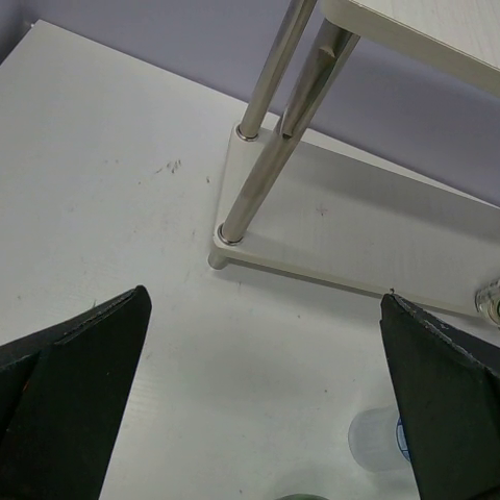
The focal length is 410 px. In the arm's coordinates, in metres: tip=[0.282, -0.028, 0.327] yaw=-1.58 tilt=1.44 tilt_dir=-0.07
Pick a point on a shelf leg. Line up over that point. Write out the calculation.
Shelf leg: at (335, 42)
Going straight down, the gripper lands at: (155, 423)
Offset right in the image ≈ 0.038 m
Offset up in the image ≈ 0.175 m
Image right, in the arm's axes = (cos(yaw), sin(yaw)) = (cos(-1.58), sin(-1.58)) = (-0.009, -1.000)
Image up, in the arm's axes = (-sin(yaw), cos(yaw)) = (1.000, -0.009)
Move = offset right × image right + offset up × image up = 0.038 × (-0.009, -1.000) + 0.175 × (1.000, -0.009) = (0.175, -0.040) m
Target = tip + move = (0.282, -0.028) + (0.175, -0.040) = (0.457, -0.068) m
Distance to move = √(0.175² + (-0.040)²) = 0.180 m
Already lined up (within 0.02 m)? 0.180 ≥ 0.02, so no
